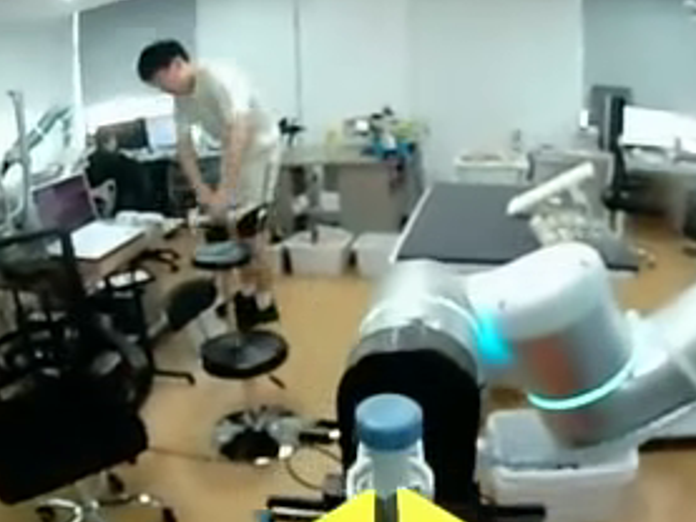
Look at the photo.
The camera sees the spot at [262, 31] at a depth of 4.85 m.
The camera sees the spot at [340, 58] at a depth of 4.69 m.
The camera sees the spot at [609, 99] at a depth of 4.07 m.
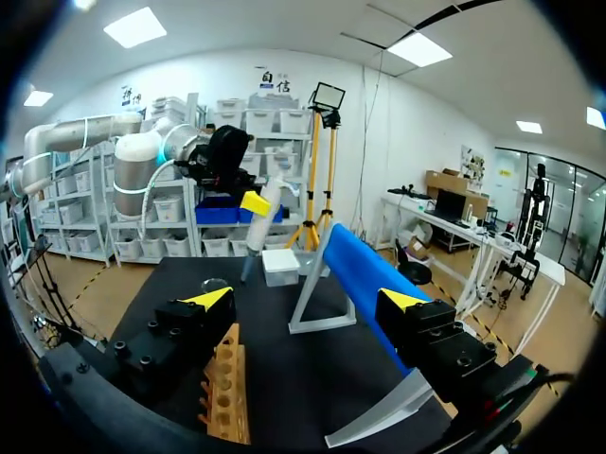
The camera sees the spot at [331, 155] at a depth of 1.96 m.
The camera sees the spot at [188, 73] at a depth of 1.63 m.
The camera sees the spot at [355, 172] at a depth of 2.55 m.
